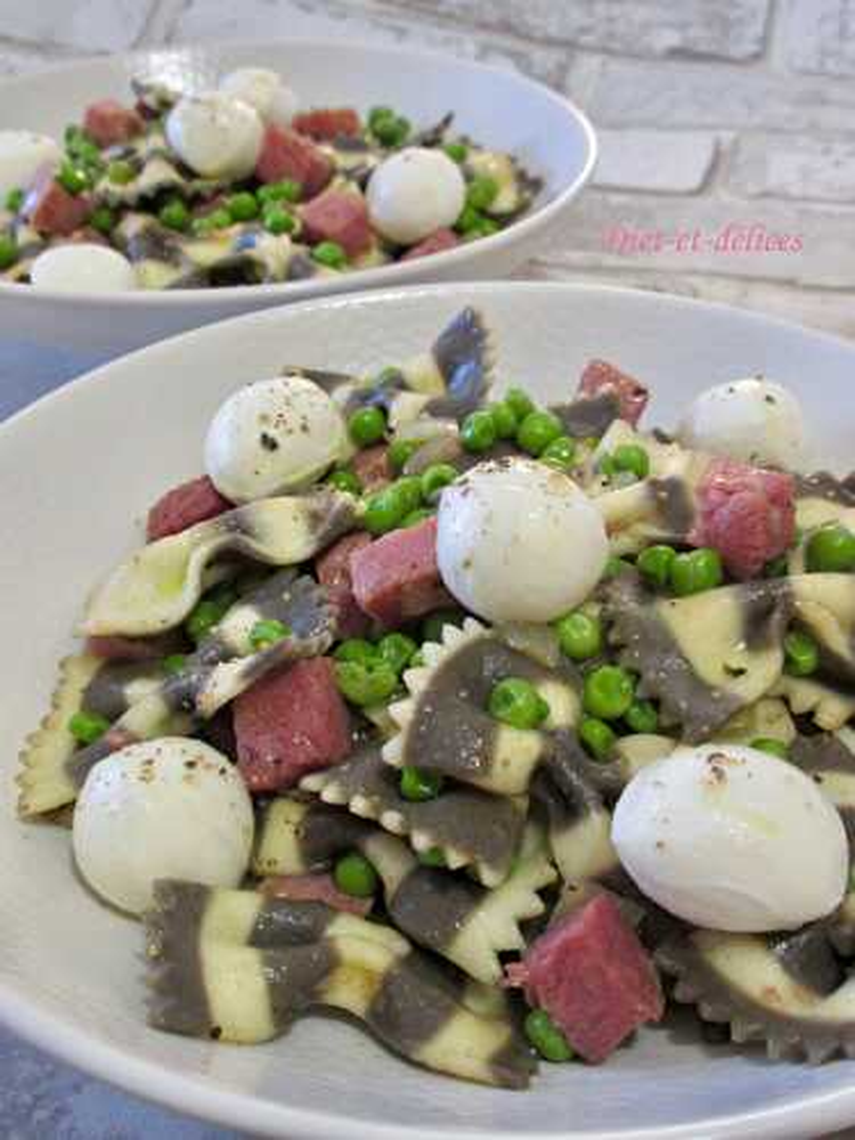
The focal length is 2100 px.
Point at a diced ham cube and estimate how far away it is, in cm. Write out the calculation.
Position in the image: (591, 979)
Edge pixels: (566, 915), (616, 1047)
Size in pixels = √((616 − 566)² + (1047 − 915)²) = 141 px
True size ≈ 1.8 cm
Depth = focal length × true size ÷ size in pixels = 2100 × 1.8 ÷ 141 = 26.8 cm
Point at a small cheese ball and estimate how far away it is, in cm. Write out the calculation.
Position in the image: (163, 821)
Edge pixels: (74, 851), (247, 792)
Size in pixels = √((247 − 74)² + (851 − 792)²) = 183 px
True size ≈ 2.5 cm
Depth = focal length × true size ÷ size in pixels = 2100 × 2.5 ÷ 183 = 28.7 cm
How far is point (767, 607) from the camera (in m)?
0.302
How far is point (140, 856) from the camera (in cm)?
28.3
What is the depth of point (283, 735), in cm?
29.5
